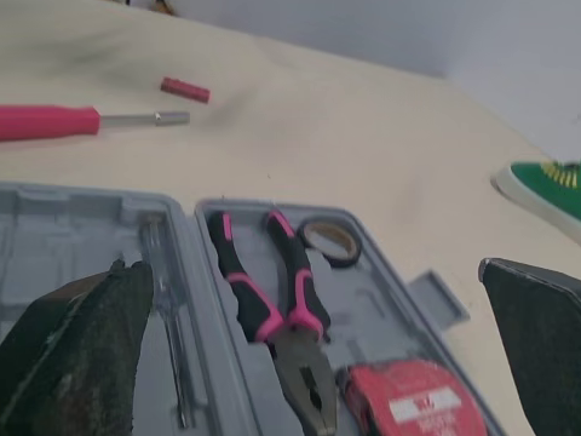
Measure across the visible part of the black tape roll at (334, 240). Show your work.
True size ≈ 4.3 cm
Edges: (309, 220), (357, 259)
Size in the image = √((357 - 309)² + (259 - 220)²) = 62 px
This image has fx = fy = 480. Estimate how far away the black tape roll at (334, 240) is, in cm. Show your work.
Depth = focal length × true size / size in the image = 480 × 4.3 / 62 = 33.3 cm
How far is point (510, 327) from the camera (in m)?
0.090
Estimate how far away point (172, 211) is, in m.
0.275
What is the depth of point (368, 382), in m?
0.219
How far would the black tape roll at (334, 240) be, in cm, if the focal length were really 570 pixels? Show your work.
Depth = focal length × true size / size in the image = 570 × 4.3 / 62 = 39.5 cm
